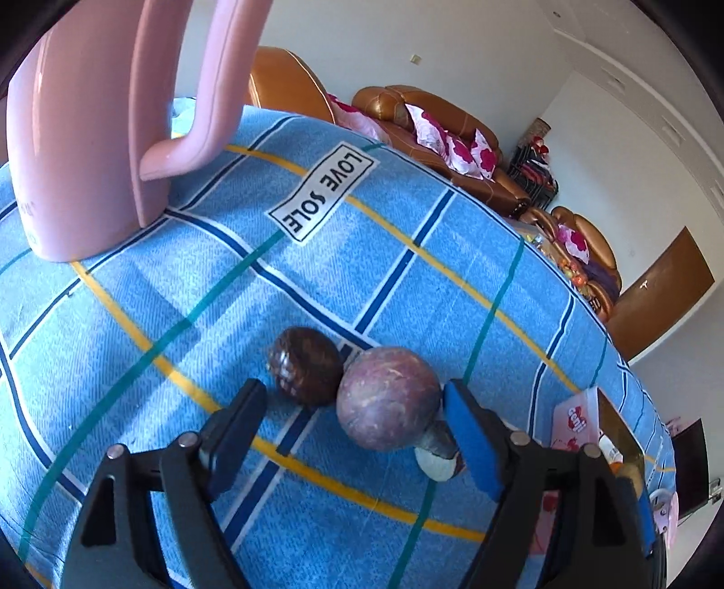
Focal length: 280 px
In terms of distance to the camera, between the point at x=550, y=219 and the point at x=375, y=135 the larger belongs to the point at x=550, y=219.
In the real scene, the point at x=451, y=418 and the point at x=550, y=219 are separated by 3490 mm, point to point.
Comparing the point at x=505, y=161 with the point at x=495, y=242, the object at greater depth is the point at x=505, y=161.
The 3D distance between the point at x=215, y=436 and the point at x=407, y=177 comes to 212 mm.
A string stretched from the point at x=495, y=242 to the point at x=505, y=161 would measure 4153 mm.
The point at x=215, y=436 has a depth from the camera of 71 mm.
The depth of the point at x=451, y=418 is 100 mm.
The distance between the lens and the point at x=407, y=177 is 201 mm.
